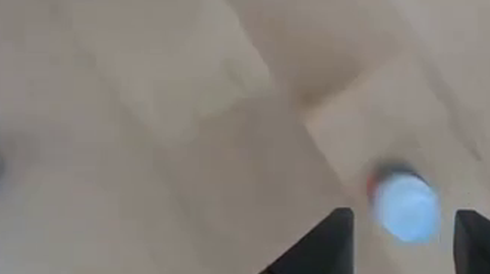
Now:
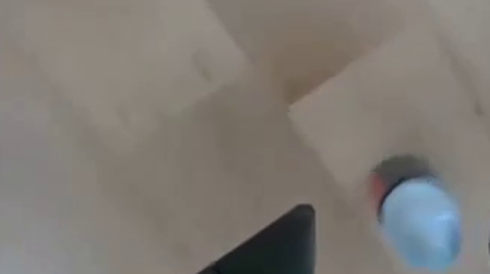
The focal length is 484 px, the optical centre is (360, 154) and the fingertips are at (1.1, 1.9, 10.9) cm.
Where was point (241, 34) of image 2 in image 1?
[264, 48]
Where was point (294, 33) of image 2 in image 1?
[309, 53]
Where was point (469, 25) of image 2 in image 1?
[449, 54]
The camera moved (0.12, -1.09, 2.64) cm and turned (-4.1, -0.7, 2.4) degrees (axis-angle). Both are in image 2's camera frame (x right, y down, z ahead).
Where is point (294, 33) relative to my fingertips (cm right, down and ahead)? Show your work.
Match in image 1: (309, 53)
Lens distortion: small
Corrected for the turn = (309, 53) rotated by (4.1, 0.7, -2.4) degrees = (309, 19)
Shift in x = 309 - 294 = 15 px
Pixels from centre = 309 - 360 = -51 px
Depth = (focal length * move right - pixels from centre * move ahead) / shift = (484 * 0.12 - (-51) * 2.64) / 15 = (58.08 - (-134.64)) / 15 = 192.72 / 15 = 12.8 cm
Right of the camera = (x - centre x) * depth / focal length = (294 - 360) * 12.8 / 484 = -1.7 cm
Down from the camera = (y - centre y) * depth / focal length = (33 - 154) * 12.8 / 484 = -3.2 cm
From the fingertips = (right, down, depth) - fingertips = (-1.7, -3.2, 12.8) - (1.1, 1.9, 10.9) = (-2.8, -5.1, 1.9) cm
Would the fingertips close on that exact spot? no
